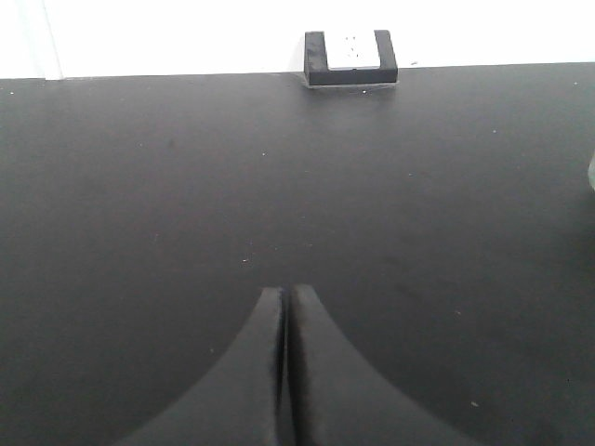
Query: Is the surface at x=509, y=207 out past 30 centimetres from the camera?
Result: Yep.
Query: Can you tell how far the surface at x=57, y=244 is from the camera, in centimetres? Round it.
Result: I'd estimate 38 centimetres.
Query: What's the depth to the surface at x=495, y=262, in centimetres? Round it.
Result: I'd say 36 centimetres.
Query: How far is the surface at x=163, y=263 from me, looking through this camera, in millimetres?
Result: Depth: 362 millimetres.
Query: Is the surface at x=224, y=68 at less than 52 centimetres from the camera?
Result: Nope.
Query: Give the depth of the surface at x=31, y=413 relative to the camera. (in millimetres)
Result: Depth: 252 millimetres.
